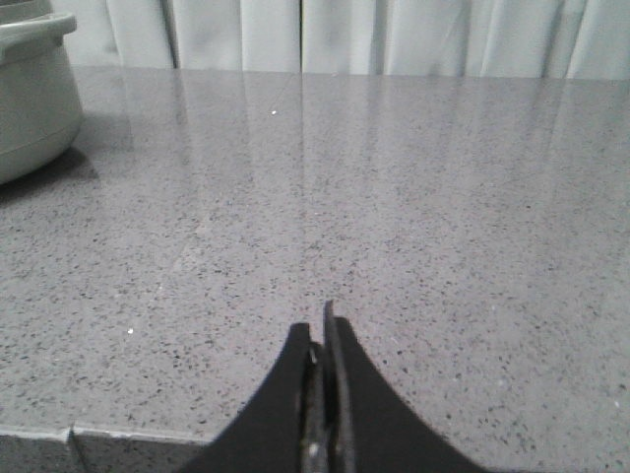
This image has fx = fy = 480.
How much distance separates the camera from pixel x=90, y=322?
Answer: 10.0 in, roughly.
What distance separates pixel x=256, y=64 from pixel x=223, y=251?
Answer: It's about 20.0 in.
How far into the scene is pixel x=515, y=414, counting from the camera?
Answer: Pixel x=515, y=414 sits about 8.0 in away.
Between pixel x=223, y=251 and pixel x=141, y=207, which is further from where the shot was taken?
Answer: Pixel x=141, y=207 is more distant.
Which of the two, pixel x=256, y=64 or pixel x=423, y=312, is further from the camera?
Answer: Pixel x=256, y=64 is deeper.
